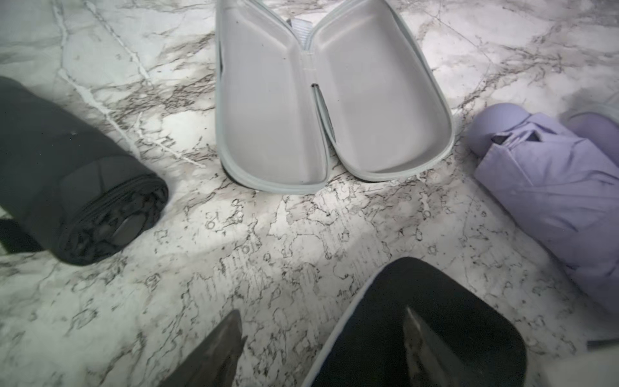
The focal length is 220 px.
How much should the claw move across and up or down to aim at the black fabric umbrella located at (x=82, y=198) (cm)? 12.3 cm to the left, then 3.6 cm up.
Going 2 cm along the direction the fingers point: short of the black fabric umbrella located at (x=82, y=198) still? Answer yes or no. Yes.
